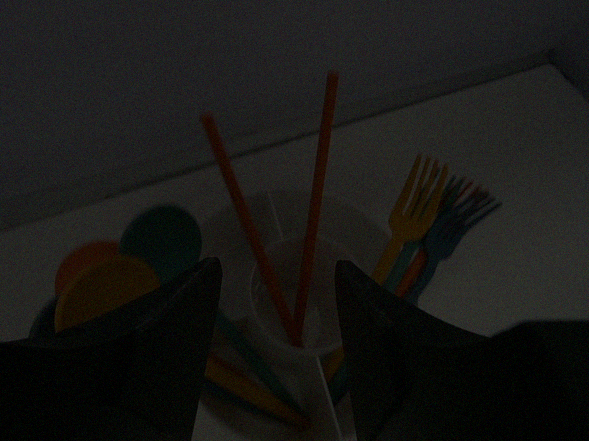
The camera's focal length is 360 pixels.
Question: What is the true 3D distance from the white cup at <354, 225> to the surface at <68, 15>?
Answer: Approximately 212 millimeters.

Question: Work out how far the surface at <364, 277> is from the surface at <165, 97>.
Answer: Approximately 246 millimeters.

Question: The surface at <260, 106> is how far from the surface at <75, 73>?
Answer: Approximately 166 millimeters.

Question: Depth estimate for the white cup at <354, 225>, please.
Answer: Approximately 242 millimeters.

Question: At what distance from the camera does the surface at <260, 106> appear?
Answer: Approximately 356 millimeters.

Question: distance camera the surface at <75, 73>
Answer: Approximately 236 millimeters.

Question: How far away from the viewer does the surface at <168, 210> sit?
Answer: Approximately 159 millimeters.

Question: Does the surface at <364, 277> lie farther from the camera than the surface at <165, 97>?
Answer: No.

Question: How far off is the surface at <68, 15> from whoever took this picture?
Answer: Approximately 204 millimeters.

